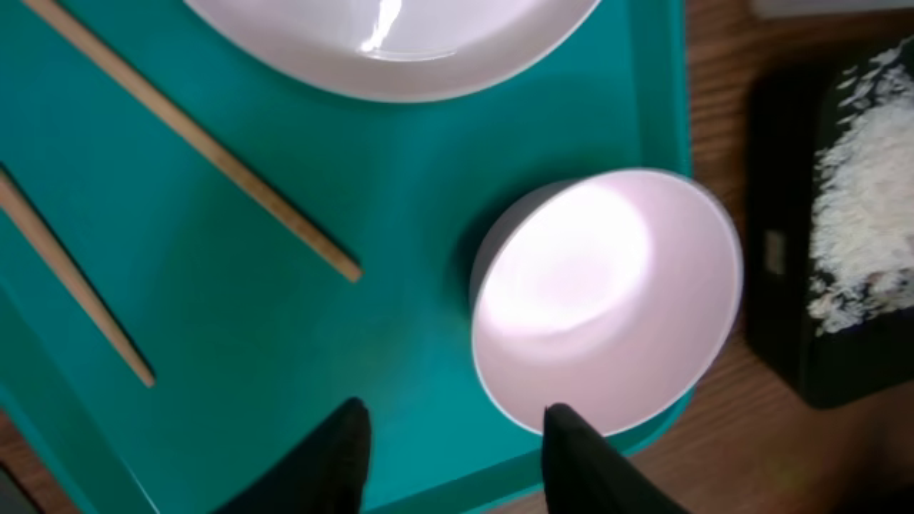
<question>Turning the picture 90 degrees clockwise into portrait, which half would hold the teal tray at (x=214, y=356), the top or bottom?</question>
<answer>Top</answer>
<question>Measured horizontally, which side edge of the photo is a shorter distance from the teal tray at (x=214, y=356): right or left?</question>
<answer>Left</answer>
